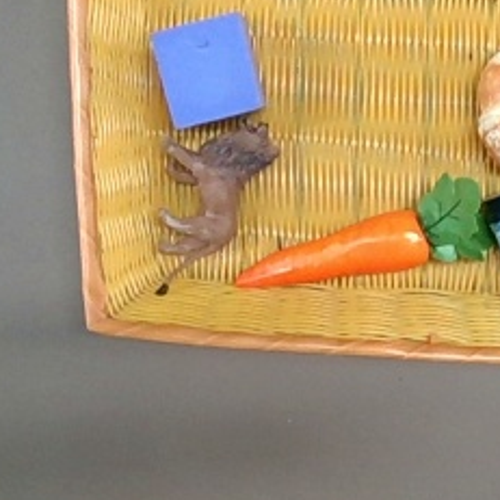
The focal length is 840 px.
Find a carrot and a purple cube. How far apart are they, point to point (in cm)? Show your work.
Carrot: at (388, 243), depth ≈ 58.5 cm
Purple cube: at (206, 61), depth ≈ 53.9 cm
Offset across the image ≈ 16.4 cm
Depth offset = 58.5 − 53.9 = 4.6 cm
Total distance = √(offset across the image² + depth offset²) = √(16.4² + 4.6²) = 17.0 cm
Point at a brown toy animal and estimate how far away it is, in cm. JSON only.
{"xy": [234, 156], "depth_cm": 58.5}
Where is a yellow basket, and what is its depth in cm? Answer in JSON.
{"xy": [379, 7], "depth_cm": 58.3}
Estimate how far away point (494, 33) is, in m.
0.585
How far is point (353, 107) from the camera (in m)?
0.596
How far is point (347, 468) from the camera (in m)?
0.637
